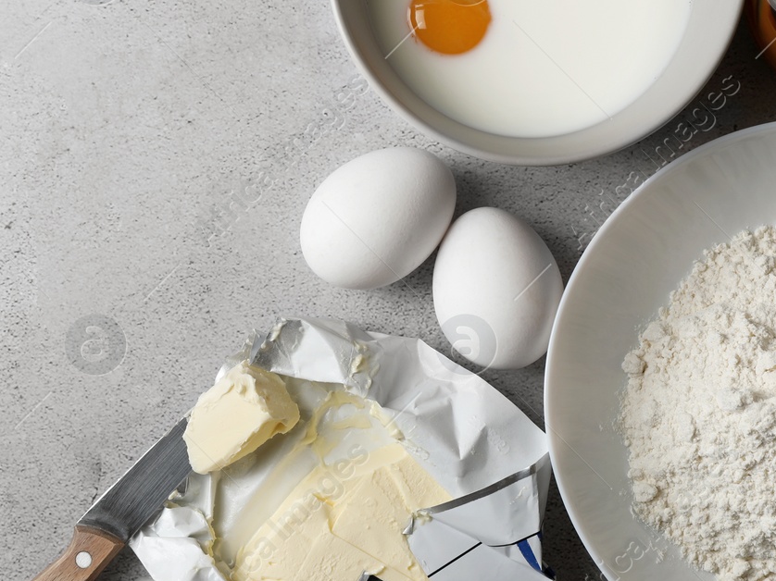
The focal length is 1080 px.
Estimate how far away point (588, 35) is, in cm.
38.1
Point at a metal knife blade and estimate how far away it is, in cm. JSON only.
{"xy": [143, 488], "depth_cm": 41.1}
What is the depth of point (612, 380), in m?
0.39
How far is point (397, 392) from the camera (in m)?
0.41
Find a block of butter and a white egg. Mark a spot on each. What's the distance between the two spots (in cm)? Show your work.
Block of butter: pixel (237, 417), depth ~ 39.4 cm
White egg: pixel (495, 289), depth ~ 38.3 cm
Offset in the image plane ~ 10.4 cm
Depth offset = 39.4 - 38.3 = 1.1 cm
Total distance = sqrt(offset in the image plane**2 + depth offset**2) = sqrt(10.4**2 + 1.1**2) = 10.5 cm
